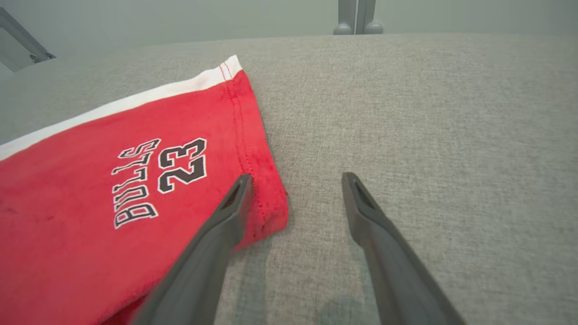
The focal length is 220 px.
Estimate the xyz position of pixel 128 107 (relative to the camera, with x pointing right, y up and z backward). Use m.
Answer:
(-0.129, 0.044, -0.176)

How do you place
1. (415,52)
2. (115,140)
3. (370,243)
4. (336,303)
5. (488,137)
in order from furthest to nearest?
(415,52) → (115,140) → (488,137) → (336,303) → (370,243)

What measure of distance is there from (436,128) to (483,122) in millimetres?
31

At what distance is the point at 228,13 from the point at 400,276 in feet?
1.949

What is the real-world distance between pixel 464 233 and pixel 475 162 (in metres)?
0.044

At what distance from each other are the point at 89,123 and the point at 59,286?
4.75 inches

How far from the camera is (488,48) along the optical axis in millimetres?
188

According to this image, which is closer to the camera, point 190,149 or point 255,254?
point 255,254

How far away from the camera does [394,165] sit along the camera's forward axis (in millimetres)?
129

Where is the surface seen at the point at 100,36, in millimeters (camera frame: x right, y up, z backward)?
(-534, 355, -602)

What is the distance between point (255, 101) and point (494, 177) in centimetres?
15.3

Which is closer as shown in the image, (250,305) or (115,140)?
(250,305)

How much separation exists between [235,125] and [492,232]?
0.153m

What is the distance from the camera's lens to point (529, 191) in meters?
0.110

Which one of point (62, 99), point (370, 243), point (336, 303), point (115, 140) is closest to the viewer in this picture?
point (370, 243)

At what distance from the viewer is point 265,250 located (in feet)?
0.372

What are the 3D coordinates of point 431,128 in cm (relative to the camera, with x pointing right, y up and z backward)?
(9.1, 2.1, -14.0)

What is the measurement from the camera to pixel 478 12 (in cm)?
40.4

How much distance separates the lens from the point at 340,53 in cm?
21.1

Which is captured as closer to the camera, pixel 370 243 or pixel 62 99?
pixel 370 243

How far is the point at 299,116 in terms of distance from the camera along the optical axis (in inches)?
6.38

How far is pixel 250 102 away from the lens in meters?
0.163

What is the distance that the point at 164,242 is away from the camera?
110 millimetres
